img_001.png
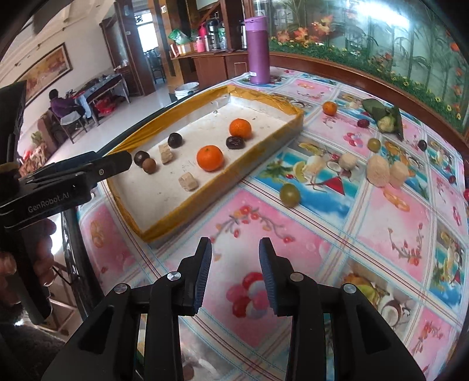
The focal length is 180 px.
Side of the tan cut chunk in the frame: right.
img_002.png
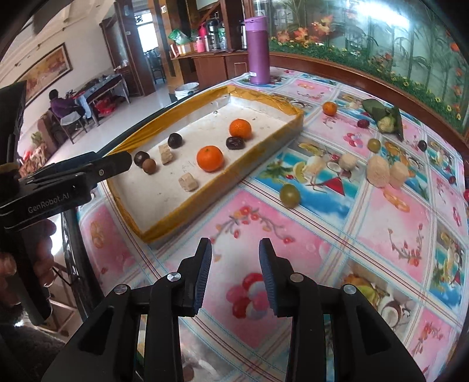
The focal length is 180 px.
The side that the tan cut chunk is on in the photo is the right.
